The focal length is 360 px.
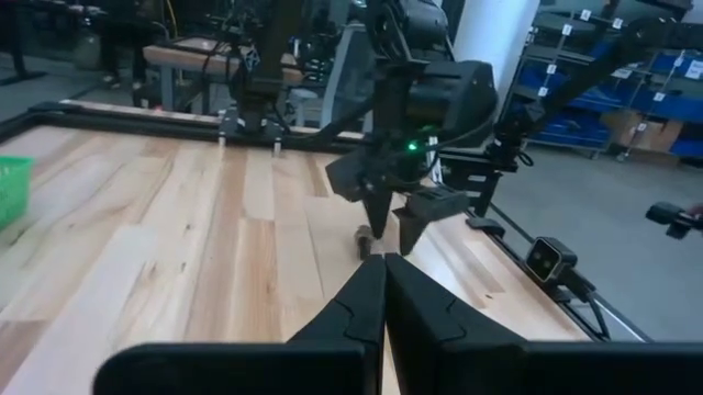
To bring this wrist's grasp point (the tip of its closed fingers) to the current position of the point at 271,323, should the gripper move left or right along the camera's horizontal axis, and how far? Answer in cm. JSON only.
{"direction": "left", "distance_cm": 8.2}

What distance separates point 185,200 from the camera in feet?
1.569

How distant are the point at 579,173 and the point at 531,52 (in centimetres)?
148.9

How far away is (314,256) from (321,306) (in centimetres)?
8.3

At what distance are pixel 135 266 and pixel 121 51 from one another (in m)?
4.205

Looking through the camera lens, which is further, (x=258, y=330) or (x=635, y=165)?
(x=635, y=165)

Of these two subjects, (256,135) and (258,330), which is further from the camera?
(256,135)

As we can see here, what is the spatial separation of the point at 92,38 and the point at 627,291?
496.3cm

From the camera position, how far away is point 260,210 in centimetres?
49.0

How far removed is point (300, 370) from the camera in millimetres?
35

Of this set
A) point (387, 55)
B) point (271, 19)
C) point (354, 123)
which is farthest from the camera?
point (354, 123)

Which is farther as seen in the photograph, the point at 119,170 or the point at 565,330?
the point at 119,170

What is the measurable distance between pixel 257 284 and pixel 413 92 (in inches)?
9.53

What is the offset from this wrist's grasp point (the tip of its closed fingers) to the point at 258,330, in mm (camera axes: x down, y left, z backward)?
(91, 91, -191)

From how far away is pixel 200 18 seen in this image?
3.360 meters

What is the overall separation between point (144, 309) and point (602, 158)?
5.887 metres

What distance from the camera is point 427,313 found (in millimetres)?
68

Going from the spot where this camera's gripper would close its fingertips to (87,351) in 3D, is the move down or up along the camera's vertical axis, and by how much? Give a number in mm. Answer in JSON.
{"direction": "down", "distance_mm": 91}

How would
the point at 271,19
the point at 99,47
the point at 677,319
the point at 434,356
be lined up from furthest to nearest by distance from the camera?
the point at 99,47, the point at 677,319, the point at 271,19, the point at 434,356

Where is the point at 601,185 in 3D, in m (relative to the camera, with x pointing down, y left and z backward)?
(-0.162, -2.652, -3.774)

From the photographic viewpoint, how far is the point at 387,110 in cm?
37.0

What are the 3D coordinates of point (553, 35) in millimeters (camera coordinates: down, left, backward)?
(-1819, -2189, -3868)

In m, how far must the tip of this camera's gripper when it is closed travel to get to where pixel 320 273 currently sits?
0.289

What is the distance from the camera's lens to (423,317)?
6.6 centimetres

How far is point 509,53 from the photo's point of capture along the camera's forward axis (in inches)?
137.18

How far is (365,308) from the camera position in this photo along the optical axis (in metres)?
0.069

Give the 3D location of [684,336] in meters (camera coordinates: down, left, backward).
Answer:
(0.680, -1.663, -1.771)
